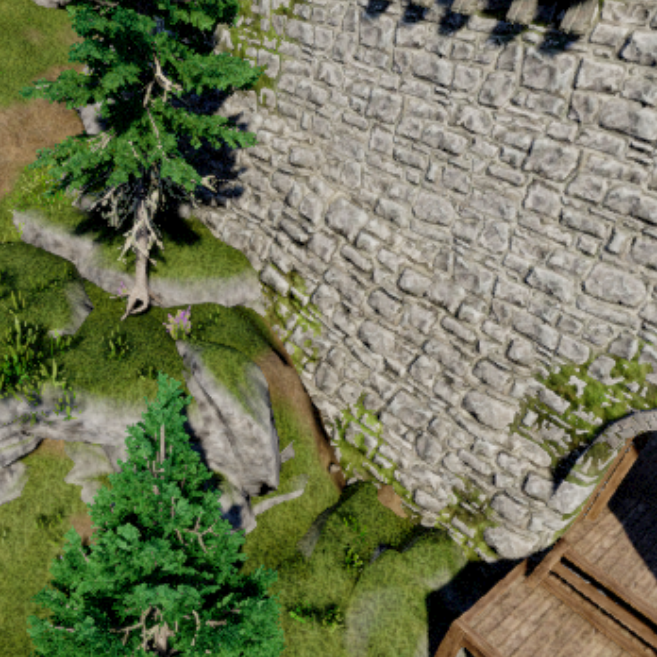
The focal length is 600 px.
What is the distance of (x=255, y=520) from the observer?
12524 mm

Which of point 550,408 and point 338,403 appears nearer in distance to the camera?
point 550,408

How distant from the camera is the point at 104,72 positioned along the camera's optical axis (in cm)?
1061

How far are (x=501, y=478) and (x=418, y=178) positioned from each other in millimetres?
6039

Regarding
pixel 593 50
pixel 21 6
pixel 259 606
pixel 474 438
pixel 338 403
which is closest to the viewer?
pixel 259 606

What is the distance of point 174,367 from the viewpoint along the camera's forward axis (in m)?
12.0

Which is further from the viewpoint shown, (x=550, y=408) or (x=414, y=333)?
(x=414, y=333)

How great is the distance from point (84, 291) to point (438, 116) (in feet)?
28.5

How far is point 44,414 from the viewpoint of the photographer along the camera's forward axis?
1050 cm

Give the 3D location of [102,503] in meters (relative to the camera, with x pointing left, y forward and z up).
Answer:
(2.69, 6.71, -2.09)

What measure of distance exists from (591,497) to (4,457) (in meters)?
11.3

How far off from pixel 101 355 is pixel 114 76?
523cm

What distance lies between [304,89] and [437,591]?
10.9m

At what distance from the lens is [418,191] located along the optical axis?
1240cm

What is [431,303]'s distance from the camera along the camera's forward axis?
41.1ft

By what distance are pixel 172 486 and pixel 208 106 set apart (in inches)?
482

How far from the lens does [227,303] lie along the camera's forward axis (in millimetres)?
14353

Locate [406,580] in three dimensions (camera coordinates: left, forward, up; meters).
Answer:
(-1.50, 12.01, -5.08)

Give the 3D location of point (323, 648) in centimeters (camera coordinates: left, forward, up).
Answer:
(12, 1110, -612)

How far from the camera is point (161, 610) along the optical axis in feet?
20.5

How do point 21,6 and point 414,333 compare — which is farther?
point 21,6

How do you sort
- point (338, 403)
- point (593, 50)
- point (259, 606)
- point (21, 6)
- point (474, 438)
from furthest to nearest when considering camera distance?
point (21, 6) > point (338, 403) > point (474, 438) > point (593, 50) > point (259, 606)

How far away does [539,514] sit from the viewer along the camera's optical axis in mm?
11950
